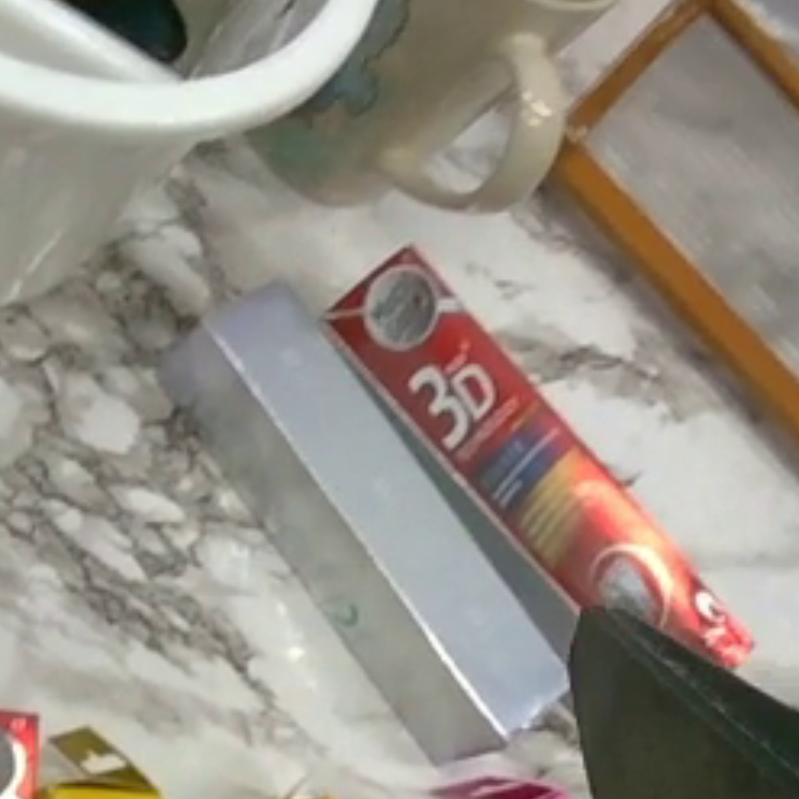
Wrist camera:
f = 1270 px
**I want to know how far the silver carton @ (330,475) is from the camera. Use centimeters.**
Approximately 40.7 centimeters

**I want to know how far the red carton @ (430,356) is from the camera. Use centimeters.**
Approximately 44.6 centimeters

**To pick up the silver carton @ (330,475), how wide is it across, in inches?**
Approximately 2.1 inches

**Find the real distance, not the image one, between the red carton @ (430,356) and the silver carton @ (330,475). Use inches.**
Approximately 2.7 inches

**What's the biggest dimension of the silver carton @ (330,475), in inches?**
Approximately 6.5 inches

